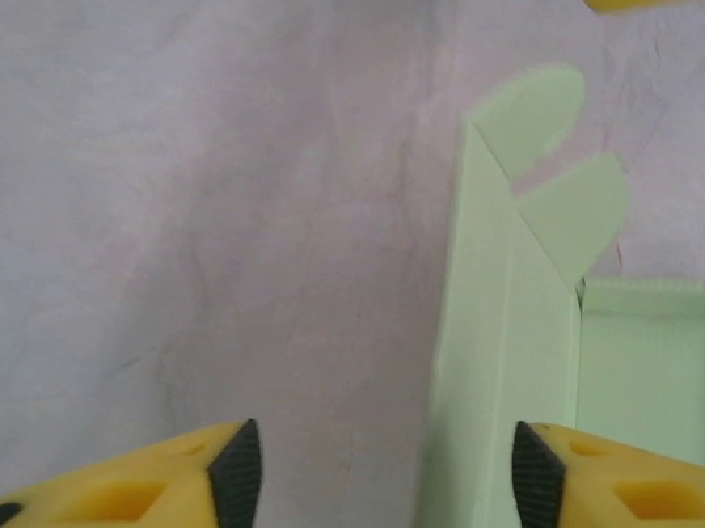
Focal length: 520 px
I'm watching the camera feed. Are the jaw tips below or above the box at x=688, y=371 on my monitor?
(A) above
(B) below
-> B
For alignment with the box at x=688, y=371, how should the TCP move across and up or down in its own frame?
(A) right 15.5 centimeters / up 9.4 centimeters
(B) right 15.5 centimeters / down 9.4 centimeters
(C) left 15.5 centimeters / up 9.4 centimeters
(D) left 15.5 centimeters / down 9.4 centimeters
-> B
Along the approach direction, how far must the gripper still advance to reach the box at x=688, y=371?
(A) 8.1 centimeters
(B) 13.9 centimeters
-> B
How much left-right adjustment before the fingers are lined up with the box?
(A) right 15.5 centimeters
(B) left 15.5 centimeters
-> A
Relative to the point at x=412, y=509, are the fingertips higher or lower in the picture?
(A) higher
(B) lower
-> A
